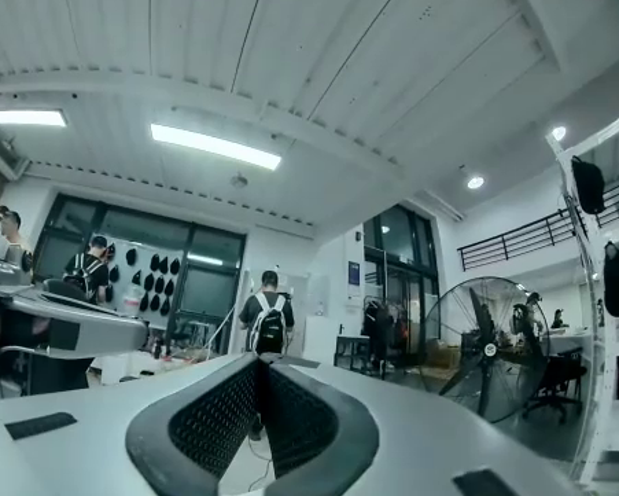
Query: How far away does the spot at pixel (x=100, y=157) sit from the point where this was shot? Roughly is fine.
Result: 1.8m.
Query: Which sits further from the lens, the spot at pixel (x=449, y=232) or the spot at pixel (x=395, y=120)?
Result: The spot at pixel (x=449, y=232) lies farther out.
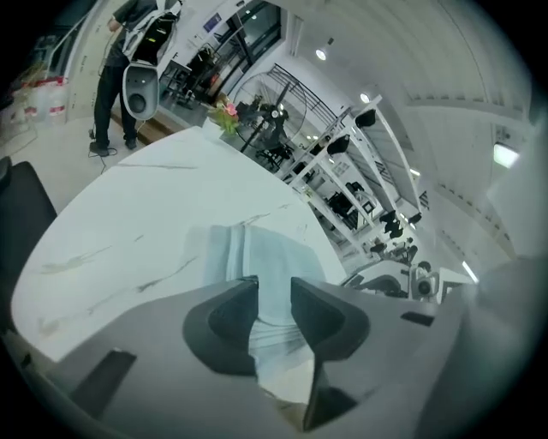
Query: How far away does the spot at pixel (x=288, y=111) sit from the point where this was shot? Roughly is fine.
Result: 1.1m.
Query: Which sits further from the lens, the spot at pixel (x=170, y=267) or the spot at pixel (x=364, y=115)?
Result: The spot at pixel (x=364, y=115) lies farther out.
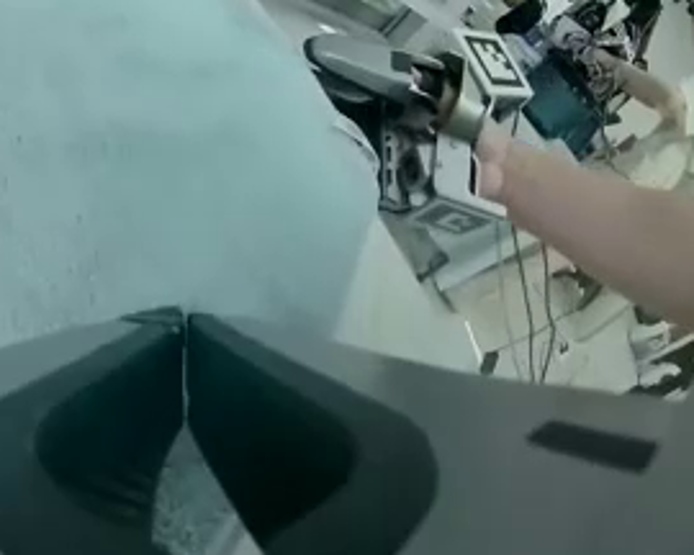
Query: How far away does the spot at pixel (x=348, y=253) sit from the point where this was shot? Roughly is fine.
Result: 0.2m.
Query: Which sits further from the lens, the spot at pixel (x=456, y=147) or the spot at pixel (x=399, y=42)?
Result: The spot at pixel (x=399, y=42) lies farther out.
